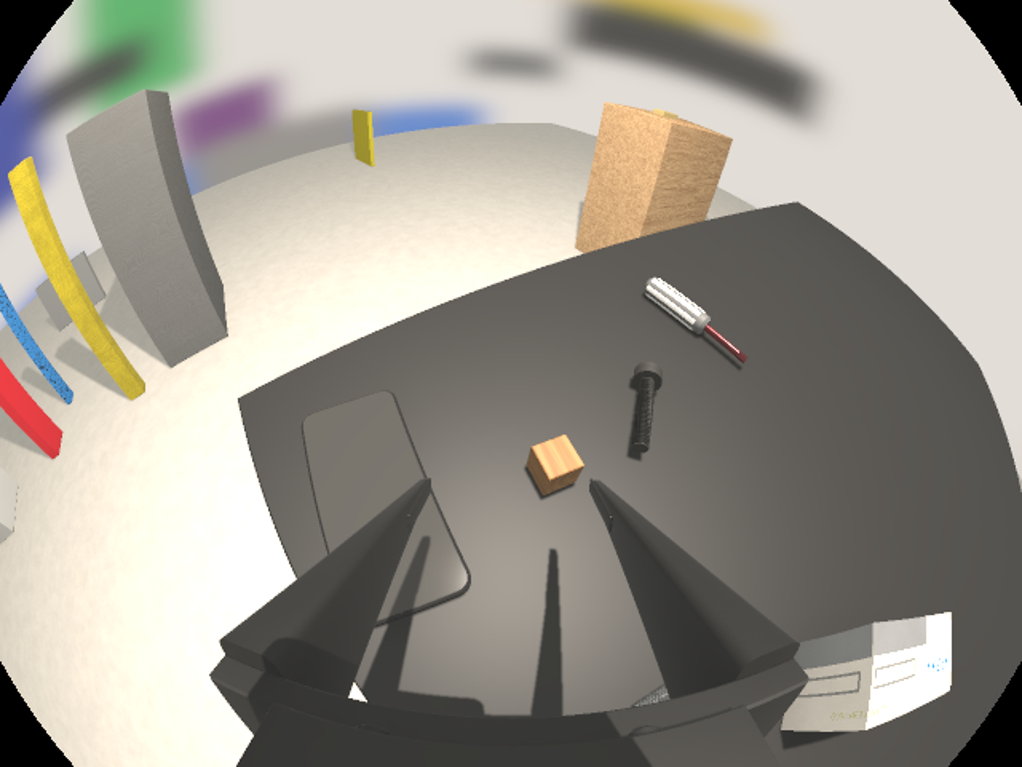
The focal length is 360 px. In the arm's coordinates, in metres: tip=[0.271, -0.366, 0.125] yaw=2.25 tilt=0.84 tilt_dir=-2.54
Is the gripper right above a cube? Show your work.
Cube: at (554, 464)
Spot straight below the gripper: (500, 533)
Error right in the picture ≈ 0.028 m
Error up in the picture ≈ 0.034 m
Picture right, in the arm's axes = (cos(yaw), sin(yaw)) = (cos(2.25), sin(2.25)) = (-0.628, 0.778)
Picture up, in the arm's axes = (-sin(yaw), cos(yaw)) = (-0.778, -0.628)
Move = error right × picture right + error up × picture up = 0.028 × (-0.628, 0.778) + 0.034 × (-0.778, -0.628) = (-0.044, 0.000) m
Target = tip + move = (0.271, -0.366) + (-0.044, 0.000) = (0.227, -0.366) m
Length of the move = √((-0.044)² + 0.000²) = 0.044 m
Lined up (within 0.02 m)? 0.044 ≥ 0.02, so no
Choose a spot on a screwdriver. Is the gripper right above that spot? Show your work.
Screwdriver: at (687, 312)
Spot straight below the gripper: (500, 533)
Error right in the picture ≈ 0.176 m
Error up in the picture ≈ 0.201 m
Picture right, in the arm's axes = (cos(yaw), sin(yaw)) = (cos(2.25), sin(2.25)) = (-0.628, 0.778)
Picture up, in the arm's axes = (-sin(yaw), cos(yaw)) = (-0.778, -0.628)
Move = error right × picture right + error up × picture up = 0.176 × (-0.628, 0.778) + 0.201 × (-0.778, -0.628) = (-0.267, 0.011) m
Target = tip + move = (0.271, -0.366) + (-0.267, 0.011) = (0.004, -0.355) m
Length of the move = √((-0.267)² + 0.011²) = 0.267 m
Lined up (within 0.02 m)? 0.267 ≥ 0.02, so no
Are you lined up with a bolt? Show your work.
Bolt: at (647, 384)
Spot straight below the gripper: (500, 533)
Error right in the picture ≈ 0.104 m
Error up in the picture ≈ 0.104 m
Picture right, in the arm's axes = (cos(yaw), sin(yaw)) = (cos(2.25), sin(2.25)) = (-0.628, 0.778)
Picture up, in the arm's axes = (-sin(yaw), cos(yaw)) = (-0.778, -0.628)
Move = error right × picture right + error up × picture up = 0.104 × (-0.628, 0.778) + 0.104 × (-0.778, -0.628) = (-0.146, 0.016) m
Target = tip + move = (0.271, -0.366) + (-0.146, 0.016) = (0.125, -0.350) m
Length of the move = √((-0.146)² + 0.016²) = 0.147 m
Lined up (within 0.02 m)? 0.147 ≥ 0.02, so no
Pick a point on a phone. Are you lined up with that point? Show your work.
Phone: at (369, 476)
Spot straight below the gripper: (500, 533)
Error right in the picture ≈ -0.077 m
Error up in the picture ≈ 0.025 m
Picture right, in the arm's axes = (cos(yaw), sin(yaw)) = (cos(2.25), sin(2.25)) = (-0.628, 0.778)
Picture up, in the arm's axes = (-sin(yaw), cos(yaw)) = (-0.778, -0.628)
Move = error right × picture right + error up × picture up = -0.077 × (-0.628, 0.778) + 0.025 × (-0.778, -0.628) = (0.029, -0.076) m
Target = tip + move = (0.271, -0.366) + (0.029, -0.076) = (0.300, -0.442) m
Length of the move = √(0.029² + (-0.076)²) = 0.081 m
Lined up (within 0.02 m)? 0.081 ≥ 0.02, so no
